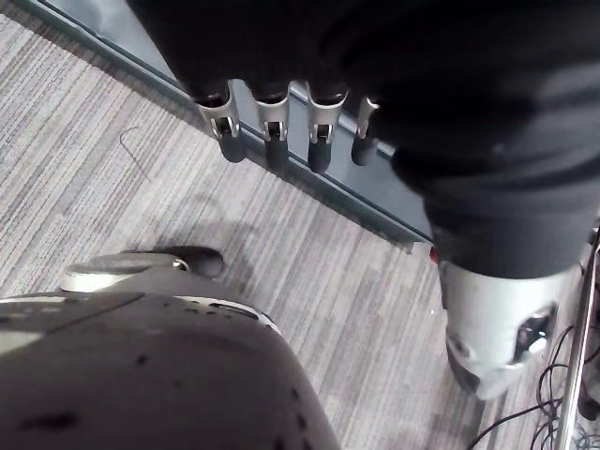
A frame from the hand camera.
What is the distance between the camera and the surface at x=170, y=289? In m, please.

Approximately 0.17 metres.

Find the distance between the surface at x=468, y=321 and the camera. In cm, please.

It's about 9 centimetres away.

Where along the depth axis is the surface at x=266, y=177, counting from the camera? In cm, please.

It's about 56 centimetres away.

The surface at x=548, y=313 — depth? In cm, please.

Looks like 8 centimetres.

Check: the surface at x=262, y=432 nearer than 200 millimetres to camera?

Yes.

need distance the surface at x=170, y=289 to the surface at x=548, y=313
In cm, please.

About 18 centimetres.

